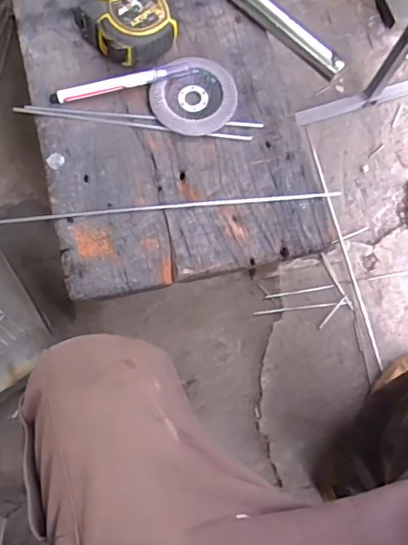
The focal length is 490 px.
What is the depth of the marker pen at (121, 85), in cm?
46.9
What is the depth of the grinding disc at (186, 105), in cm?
47.1
